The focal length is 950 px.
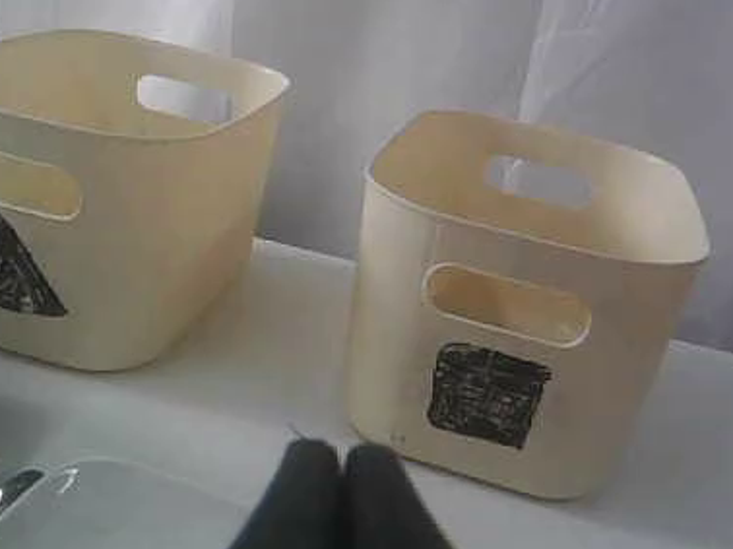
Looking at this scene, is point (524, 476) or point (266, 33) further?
point (266, 33)

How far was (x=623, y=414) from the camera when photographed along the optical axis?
48.4 centimetres

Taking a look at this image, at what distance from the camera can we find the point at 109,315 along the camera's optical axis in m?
0.53

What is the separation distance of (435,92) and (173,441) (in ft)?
1.32

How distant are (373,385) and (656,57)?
39.8cm

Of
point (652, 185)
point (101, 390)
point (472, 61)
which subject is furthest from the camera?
point (472, 61)

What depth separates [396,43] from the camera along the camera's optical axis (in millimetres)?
773

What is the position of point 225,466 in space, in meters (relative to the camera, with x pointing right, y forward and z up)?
(-0.071, 0.484, -0.097)

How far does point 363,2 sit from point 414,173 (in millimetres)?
211

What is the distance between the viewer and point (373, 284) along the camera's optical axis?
0.48 m

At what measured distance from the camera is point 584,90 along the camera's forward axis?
0.76m

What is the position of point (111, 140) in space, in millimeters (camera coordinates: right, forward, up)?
(-126, 469, 66)

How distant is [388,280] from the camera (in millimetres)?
473

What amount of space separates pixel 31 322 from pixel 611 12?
1.592 feet

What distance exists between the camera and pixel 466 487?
0.50 meters

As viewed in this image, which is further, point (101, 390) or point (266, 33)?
point (266, 33)

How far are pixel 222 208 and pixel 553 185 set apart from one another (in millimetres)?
261

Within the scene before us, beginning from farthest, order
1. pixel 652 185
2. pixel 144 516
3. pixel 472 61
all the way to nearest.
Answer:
pixel 472 61 → pixel 652 185 → pixel 144 516

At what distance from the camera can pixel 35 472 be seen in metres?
0.44

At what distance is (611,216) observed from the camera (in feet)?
2.18

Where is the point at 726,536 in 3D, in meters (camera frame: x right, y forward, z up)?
(0.185, 0.505, -0.135)

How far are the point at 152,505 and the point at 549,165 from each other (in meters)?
0.38

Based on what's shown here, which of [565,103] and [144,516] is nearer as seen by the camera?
[144,516]
